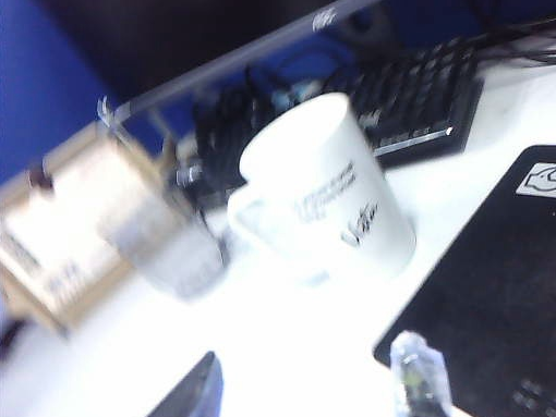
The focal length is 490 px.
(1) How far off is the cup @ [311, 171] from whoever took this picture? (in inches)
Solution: About 11.8 inches.
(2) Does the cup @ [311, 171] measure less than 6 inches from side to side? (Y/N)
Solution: Y
